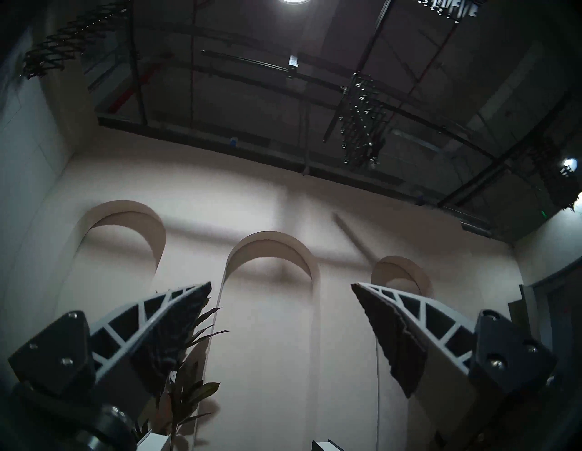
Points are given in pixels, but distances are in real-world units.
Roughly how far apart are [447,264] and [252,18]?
3150mm

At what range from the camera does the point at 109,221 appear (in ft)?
5.904

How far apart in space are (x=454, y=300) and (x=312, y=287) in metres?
1.574

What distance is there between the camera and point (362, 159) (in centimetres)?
109.1

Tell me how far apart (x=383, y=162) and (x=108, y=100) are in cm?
420.2

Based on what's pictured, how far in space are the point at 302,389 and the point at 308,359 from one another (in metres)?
0.223

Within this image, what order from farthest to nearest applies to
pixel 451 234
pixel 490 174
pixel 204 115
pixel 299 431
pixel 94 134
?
pixel 490 174, pixel 204 115, pixel 451 234, pixel 94 134, pixel 299 431

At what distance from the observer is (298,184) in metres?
2.357

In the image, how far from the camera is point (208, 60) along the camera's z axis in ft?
6.964

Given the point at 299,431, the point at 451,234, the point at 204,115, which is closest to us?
the point at 299,431

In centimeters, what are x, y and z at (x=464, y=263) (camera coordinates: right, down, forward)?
(219.2, 47.9, 243.3)

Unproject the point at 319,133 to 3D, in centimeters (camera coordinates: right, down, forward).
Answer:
(46.0, -124.2, 296.0)

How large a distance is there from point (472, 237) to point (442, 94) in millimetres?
2434

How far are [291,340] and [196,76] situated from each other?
2.937 meters

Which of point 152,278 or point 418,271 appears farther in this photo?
point 418,271

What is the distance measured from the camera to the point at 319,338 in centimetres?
161.2

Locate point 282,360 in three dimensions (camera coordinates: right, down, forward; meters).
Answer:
(-0.020, 1.057, 1.638)

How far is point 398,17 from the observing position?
1257 mm

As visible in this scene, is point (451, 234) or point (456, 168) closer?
point (451, 234)

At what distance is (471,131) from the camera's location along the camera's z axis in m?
1.959

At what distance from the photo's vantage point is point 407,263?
227.8cm

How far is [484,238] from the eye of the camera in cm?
317.8

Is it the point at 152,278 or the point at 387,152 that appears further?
the point at 387,152
